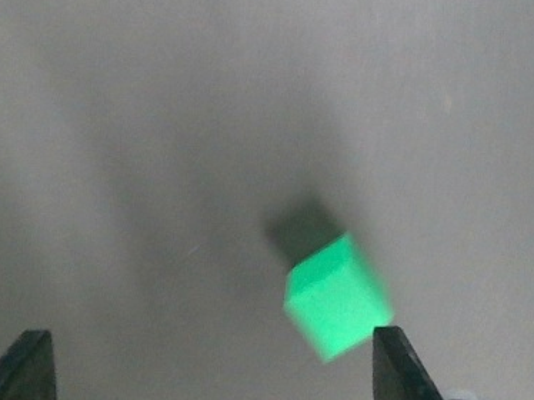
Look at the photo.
The side-to-side move that centers the gripper on the smooth green cube is 2 inches to the right.
Measured from the camera, the smooth green cube is 10 inches away.
